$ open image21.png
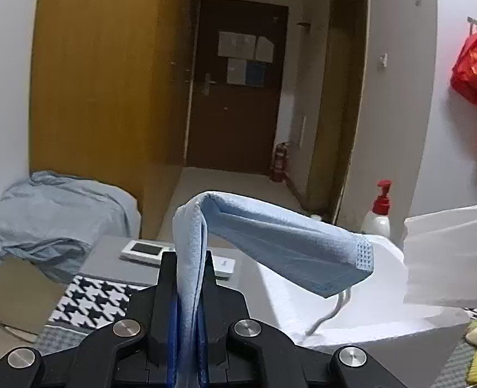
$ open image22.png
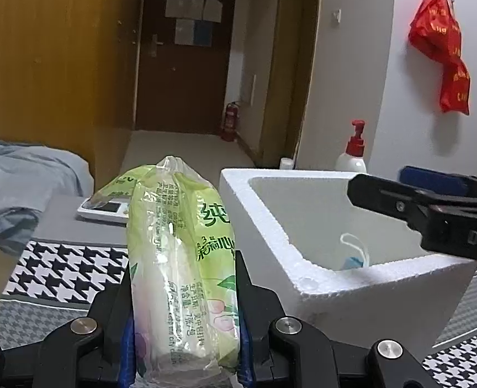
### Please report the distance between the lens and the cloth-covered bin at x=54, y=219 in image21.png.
Maybe 3.7 feet.

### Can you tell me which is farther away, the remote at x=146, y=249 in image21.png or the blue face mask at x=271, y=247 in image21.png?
The remote sits farther back.

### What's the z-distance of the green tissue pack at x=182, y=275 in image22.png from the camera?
0.3 feet or so.

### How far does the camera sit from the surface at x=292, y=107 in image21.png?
Somewhere near 12.9 feet.

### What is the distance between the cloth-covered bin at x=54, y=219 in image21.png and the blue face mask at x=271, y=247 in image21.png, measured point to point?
About 4.0 feet.

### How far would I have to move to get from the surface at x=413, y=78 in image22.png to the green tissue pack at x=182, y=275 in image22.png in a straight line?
5.6 feet

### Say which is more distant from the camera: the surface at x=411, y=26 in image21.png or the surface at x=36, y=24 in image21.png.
It's the surface at x=411, y=26 in image21.png.

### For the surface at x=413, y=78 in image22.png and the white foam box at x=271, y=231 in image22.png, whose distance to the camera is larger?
The surface at x=413, y=78 in image22.png is the farther one.

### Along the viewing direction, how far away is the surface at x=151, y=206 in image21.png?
Approximately 5.9 feet.

